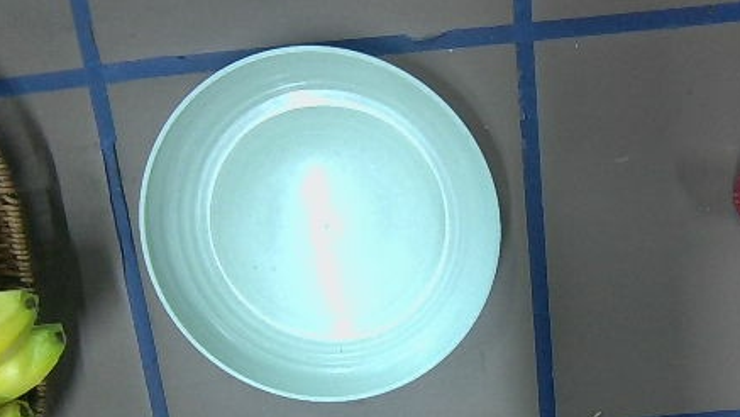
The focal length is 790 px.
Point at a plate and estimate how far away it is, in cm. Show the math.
Position in the image: (322, 217)
Endpoints: (146, 166), (492, 281)
Span in pixels = sqrt((492 - 146)^2 + (281 - 166)^2) = 365 px
True span ≈ 19.6 cm
Depth = focal length * true span / span in pixels = 790 * 19.6 / 365 = 42.4 cm
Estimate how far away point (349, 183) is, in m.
0.443
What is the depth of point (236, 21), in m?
0.428
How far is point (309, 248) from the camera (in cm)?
45.2
